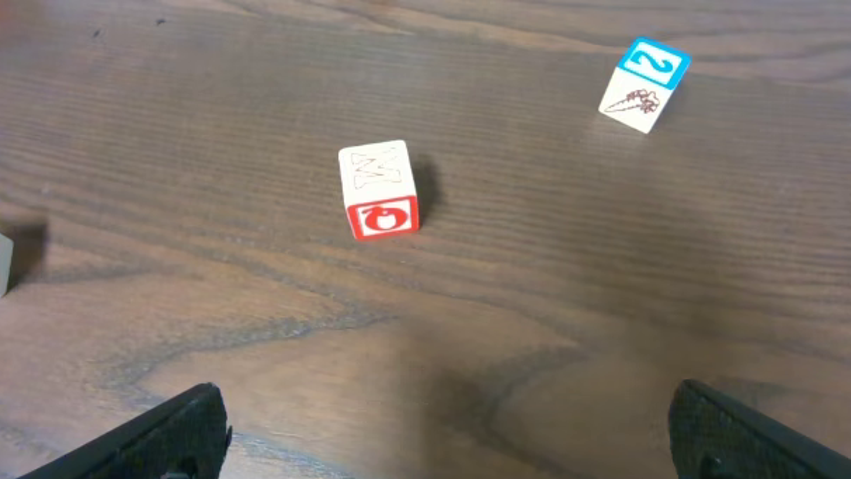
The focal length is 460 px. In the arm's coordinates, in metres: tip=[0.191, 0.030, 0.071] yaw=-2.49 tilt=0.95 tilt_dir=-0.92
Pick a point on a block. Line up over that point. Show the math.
Block: at (652, 68)
Going straight down, the gripper lands at: (441, 459)
Error right in the picture ≈ 0.102 m
Error up in the picture ≈ 0.172 m
Picture right, in the arm's axes = (cos(yaw), sin(yaw)) = (cos(-2.49), sin(-2.49)) = (-0.795, -0.606)
Picture up, in the arm's axes = (-sin(yaw), cos(yaw)) = (0.606, -0.795)
Move = error right * picture right + error up * picture up = 0.102 * (-0.795, -0.606) + 0.172 * (0.606, -0.795) = (0.023, -0.199) m
Target = tip + move = (0.191, 0.030) + (0.023, -0.199) = (0.214, -0.169) m
Distance to move = sqrt(0.023^2 + (-0.199)^2) = 0.200 m
Lined up already (within 0.02 m)? 0.200 >= 0.02, so no
